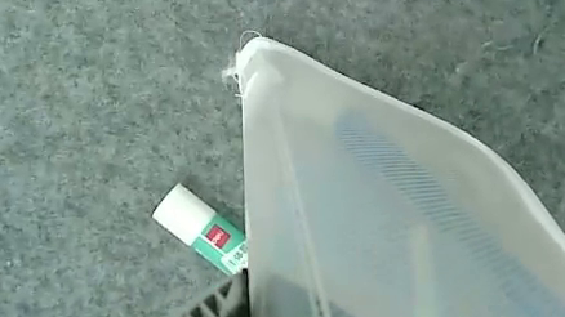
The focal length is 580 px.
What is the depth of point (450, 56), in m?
0.28
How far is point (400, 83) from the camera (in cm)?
27.8
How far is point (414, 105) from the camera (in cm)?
27.9
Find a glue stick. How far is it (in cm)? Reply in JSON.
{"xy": [201, 231], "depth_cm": 25.4}
